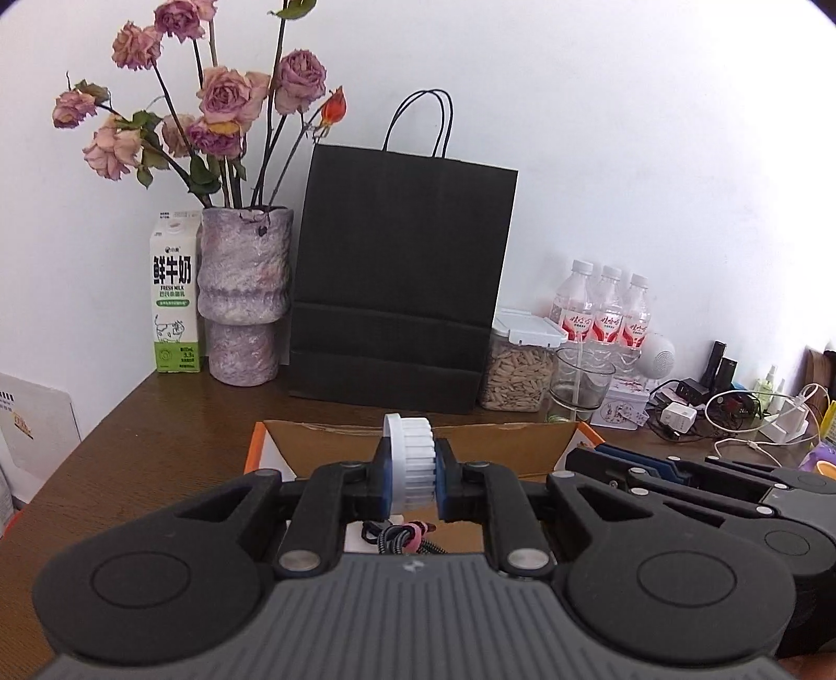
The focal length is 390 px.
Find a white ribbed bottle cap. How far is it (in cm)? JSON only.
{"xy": [410, 435], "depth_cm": 12.5}
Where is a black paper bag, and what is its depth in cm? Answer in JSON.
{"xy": [402, 239], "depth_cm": 45.5}
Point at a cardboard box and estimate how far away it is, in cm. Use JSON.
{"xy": [294, 449], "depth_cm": 33.1}
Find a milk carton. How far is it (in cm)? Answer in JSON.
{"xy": [175, 232], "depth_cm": 44.0}
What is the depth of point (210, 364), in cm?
50.7
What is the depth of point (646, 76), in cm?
47.0
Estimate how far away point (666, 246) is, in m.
0.58
